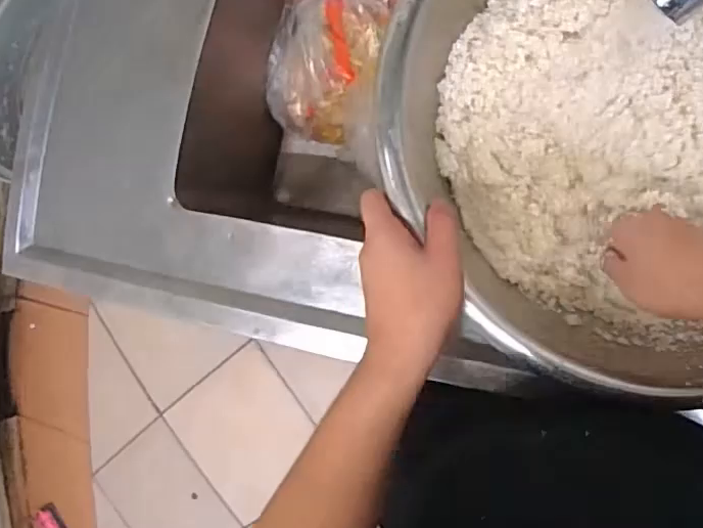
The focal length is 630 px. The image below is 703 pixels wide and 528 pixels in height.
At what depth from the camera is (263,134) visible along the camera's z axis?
89.8 centimetres

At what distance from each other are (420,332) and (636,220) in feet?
0.61

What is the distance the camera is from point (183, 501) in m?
1.78

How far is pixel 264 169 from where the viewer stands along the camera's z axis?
36.65 inches

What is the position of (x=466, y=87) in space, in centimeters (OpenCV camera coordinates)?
(9.5, -15.5, 53.1)

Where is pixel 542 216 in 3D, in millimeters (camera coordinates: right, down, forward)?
(171, -44, 551)

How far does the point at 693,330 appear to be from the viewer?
506 millimetres

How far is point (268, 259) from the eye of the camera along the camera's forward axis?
2.263 feet

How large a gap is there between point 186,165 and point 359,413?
442 mm

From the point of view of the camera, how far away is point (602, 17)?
478mm

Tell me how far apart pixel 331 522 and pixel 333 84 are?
0.62 meters

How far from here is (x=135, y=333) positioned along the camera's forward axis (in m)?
1.76

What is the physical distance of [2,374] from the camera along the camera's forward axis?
6.376 feet

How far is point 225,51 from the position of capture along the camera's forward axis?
742 millimetres

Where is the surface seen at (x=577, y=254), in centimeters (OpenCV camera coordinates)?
(21.0, -1.1, 56.2)
